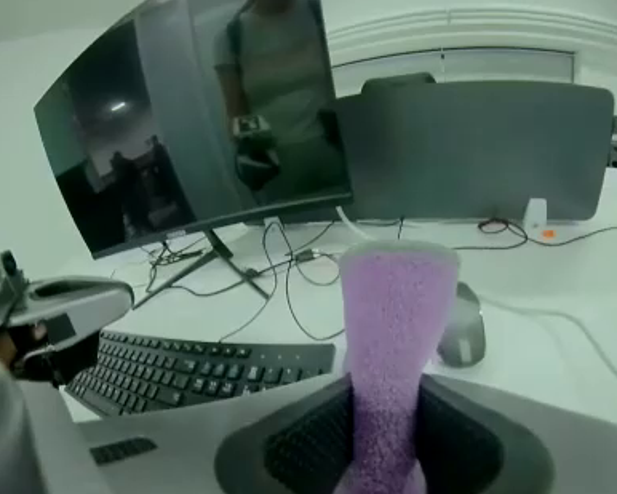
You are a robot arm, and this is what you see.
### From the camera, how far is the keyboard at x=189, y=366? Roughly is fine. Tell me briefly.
0.25 m from the camera.

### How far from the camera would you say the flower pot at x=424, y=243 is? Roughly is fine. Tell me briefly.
I can't find the flower pot in this picture.

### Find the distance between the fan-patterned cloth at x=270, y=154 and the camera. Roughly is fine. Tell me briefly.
I can't find the fan-patterned cloth in this picture.

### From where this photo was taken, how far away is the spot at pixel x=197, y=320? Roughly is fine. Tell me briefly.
0.38 m or so.

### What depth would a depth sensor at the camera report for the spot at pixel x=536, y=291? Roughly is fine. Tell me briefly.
Around 0.20 m.

